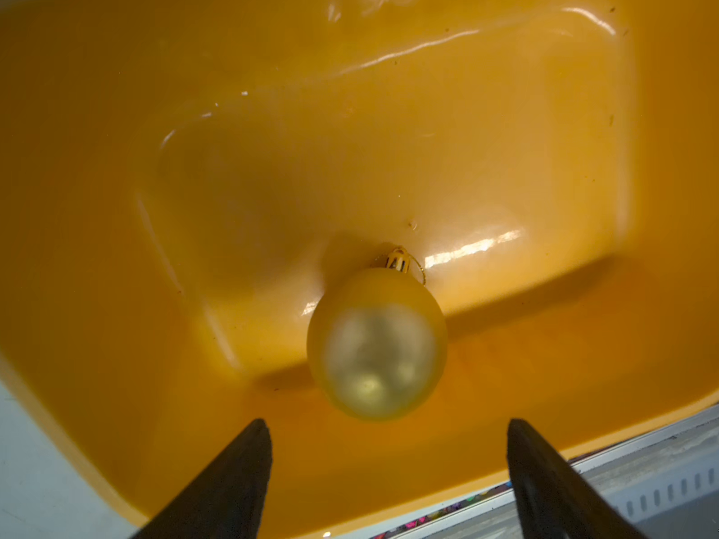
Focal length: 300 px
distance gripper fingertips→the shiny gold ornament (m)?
approximately 0.034 m
